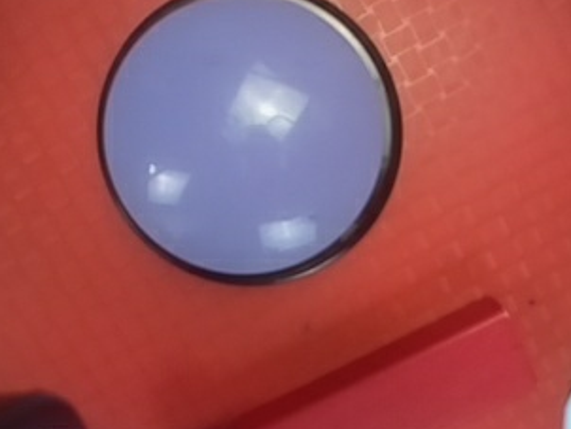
Please report the distance between the lens and the spot at pixel (297, 265).
=> 0.161 metres
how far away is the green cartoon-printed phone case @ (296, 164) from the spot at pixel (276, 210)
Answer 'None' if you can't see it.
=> None
Do you think the spot at pixel (326, 161) or the spot at pixel (148, 288) is closer to the camera?
=> the spot at pixel (326, 161)
